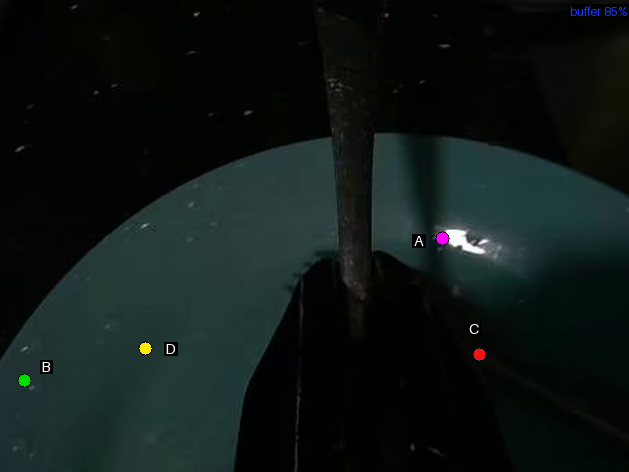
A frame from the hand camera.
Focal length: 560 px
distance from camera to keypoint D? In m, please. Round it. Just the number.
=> 0.16
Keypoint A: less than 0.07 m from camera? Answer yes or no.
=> No.
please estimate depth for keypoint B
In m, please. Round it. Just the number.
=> 0.15
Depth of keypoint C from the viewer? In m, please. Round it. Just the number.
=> 0.15
